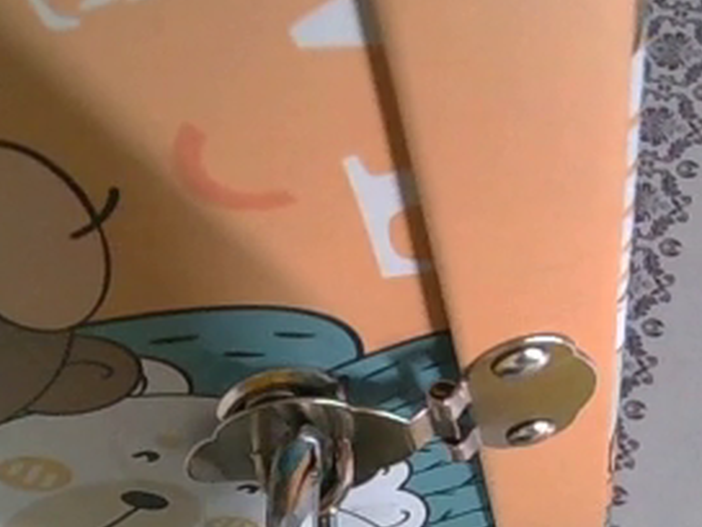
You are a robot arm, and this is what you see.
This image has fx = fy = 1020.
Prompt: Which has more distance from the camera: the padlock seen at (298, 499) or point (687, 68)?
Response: point (687, 68)

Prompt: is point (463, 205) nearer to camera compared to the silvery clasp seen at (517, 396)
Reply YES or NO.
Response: YES

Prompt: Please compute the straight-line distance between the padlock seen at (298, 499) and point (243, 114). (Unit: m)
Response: 0.036 m

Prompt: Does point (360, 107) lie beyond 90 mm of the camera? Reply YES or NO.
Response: NO

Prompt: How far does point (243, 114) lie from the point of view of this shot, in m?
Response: 0.061 m

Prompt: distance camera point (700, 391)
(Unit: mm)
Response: 703 mm

